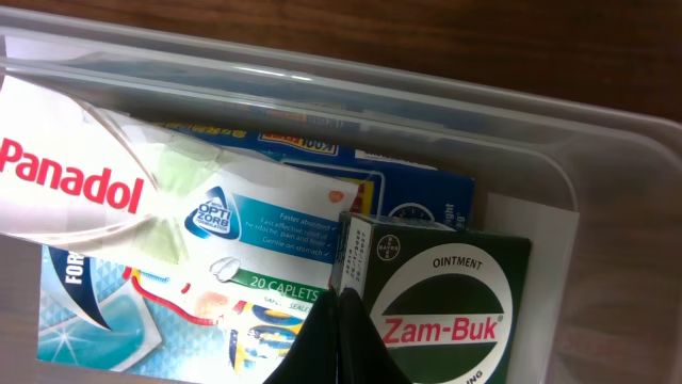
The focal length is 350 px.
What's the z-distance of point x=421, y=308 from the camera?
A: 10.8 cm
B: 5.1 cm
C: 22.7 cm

A

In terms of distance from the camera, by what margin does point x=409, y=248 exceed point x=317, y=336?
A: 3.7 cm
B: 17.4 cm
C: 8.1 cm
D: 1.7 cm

A

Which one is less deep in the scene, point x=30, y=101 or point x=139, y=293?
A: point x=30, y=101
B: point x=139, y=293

A

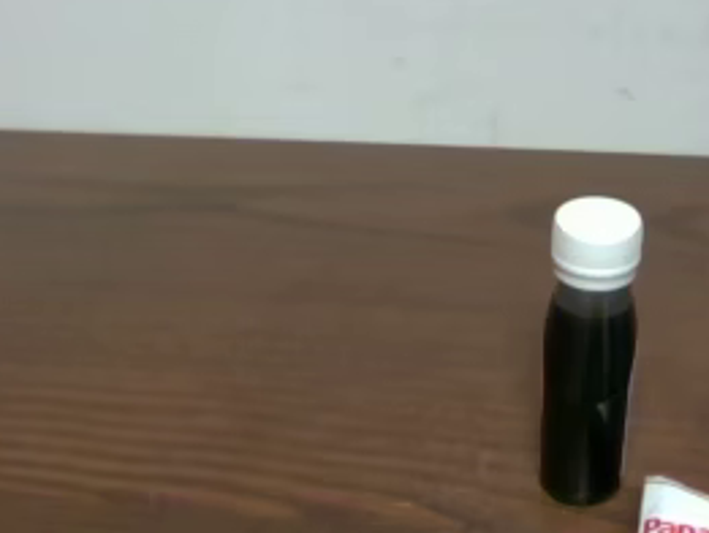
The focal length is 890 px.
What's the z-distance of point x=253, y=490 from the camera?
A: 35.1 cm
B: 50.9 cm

A

